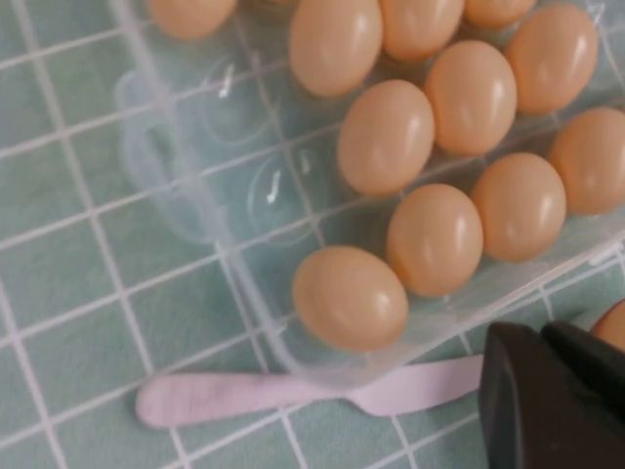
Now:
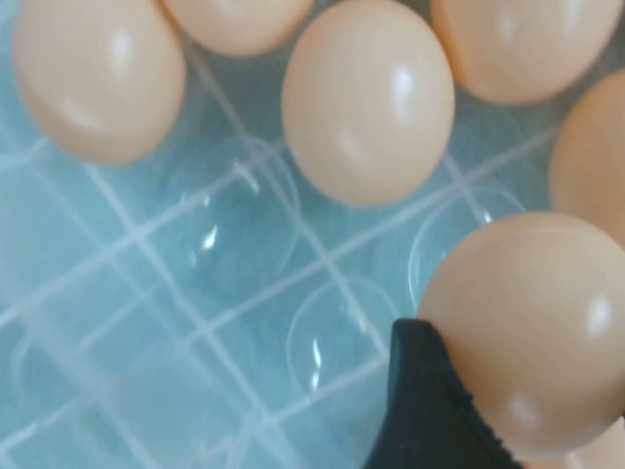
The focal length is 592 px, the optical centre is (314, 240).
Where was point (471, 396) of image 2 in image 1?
on the gripper
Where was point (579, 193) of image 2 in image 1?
[442, 93]
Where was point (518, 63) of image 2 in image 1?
[418, 15]
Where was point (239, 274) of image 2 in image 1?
[222, 143]
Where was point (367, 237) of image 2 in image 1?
[312, 133]
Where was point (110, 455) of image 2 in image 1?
[82, 272]
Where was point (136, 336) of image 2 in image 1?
[133, 176]
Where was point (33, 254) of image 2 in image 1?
[71, 102]
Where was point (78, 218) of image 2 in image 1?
[114, 84]
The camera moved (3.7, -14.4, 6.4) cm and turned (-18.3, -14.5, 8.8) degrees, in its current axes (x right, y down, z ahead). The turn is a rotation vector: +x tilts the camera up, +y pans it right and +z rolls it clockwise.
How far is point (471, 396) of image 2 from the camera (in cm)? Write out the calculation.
Same point in image 1: it moves with the camera, so can't triangulate
Depth: about 8.3 cm
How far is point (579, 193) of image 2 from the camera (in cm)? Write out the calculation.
Same point in image 1: (442, 93)
Lens distortion: small
Without the rotation = (442, 93) rotated by (18.3, 14.5, -8.8) degrees = (600, -200)
Parallax in y = -200 - 193 = -393 px
Pixels from centre = -200 - 240 = -440 px
Depth = (focal length * move down - pixels from centre * move ahead) / parallax = (592 * (-14.4) - (-440) * 6.4) / (-393) = (-8524.8 - (-2816)) / (-393) = -5708.8 / (-393) = 14.5 cm
